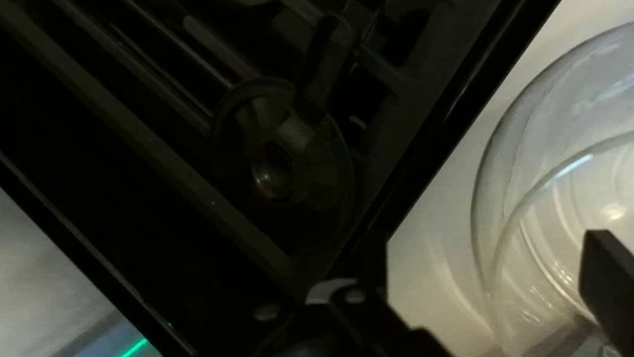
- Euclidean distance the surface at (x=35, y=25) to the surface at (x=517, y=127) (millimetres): 339
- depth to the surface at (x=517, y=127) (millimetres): 276
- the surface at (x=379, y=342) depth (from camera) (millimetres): 98
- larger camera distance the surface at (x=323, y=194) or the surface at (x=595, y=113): surface at (x=323, y=194)
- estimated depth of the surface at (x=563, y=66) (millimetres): 258
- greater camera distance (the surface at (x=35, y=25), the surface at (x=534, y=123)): surface at (x=35, y=25)
